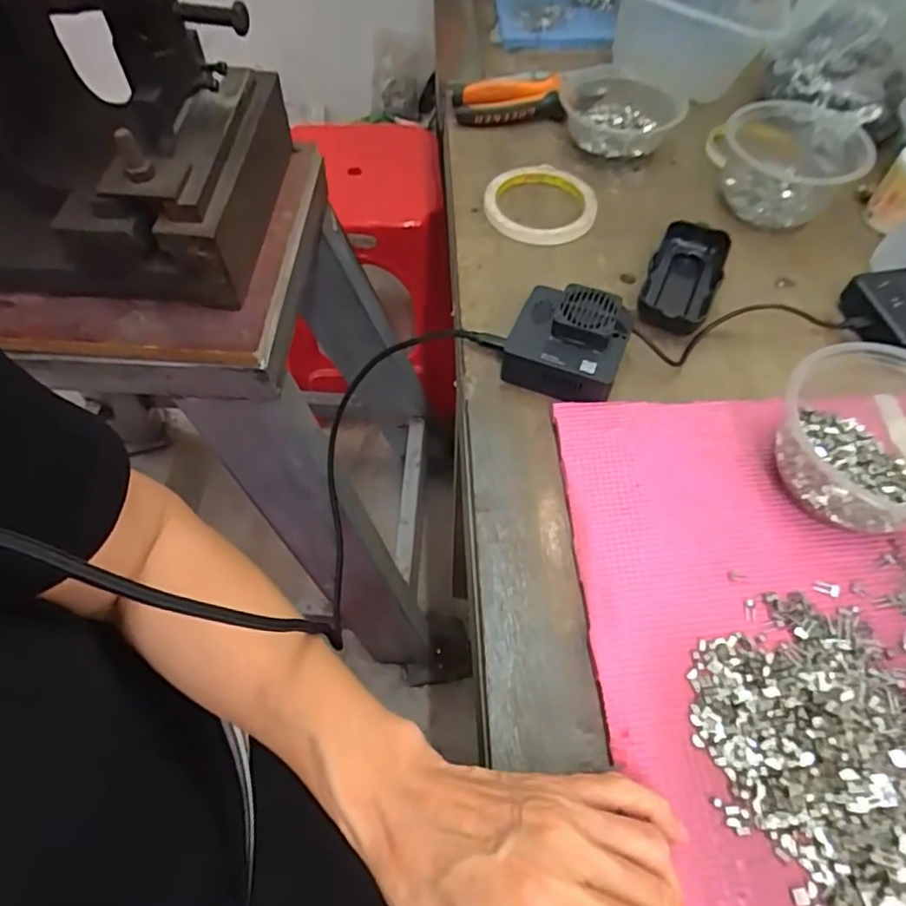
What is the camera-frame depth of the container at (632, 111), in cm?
59.1
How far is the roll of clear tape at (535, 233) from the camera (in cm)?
54.2
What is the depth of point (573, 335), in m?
0.406
